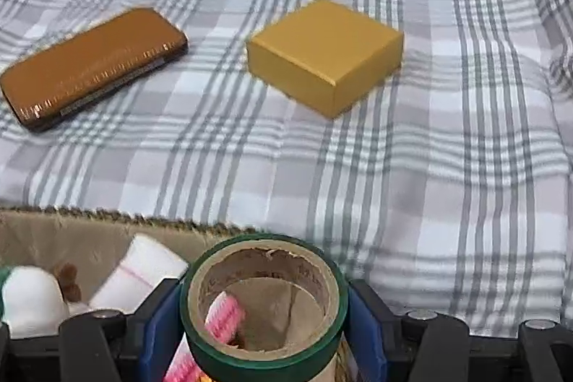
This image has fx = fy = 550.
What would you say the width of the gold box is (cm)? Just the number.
9.1

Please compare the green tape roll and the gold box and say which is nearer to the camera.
green tape roll

